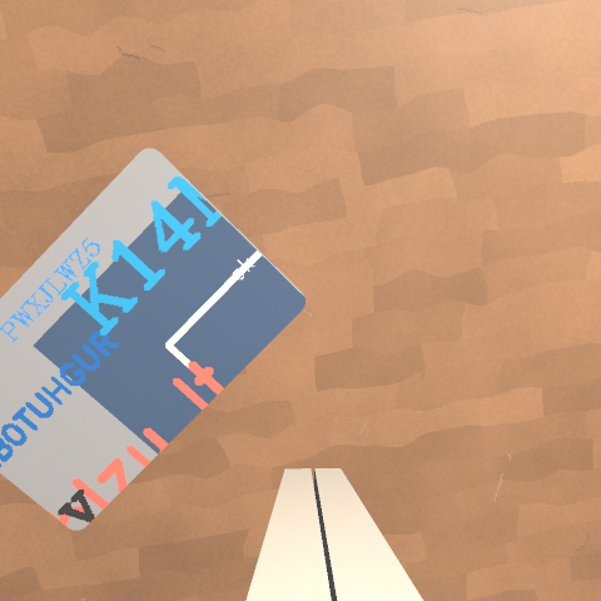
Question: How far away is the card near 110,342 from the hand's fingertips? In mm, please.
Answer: 63 mm

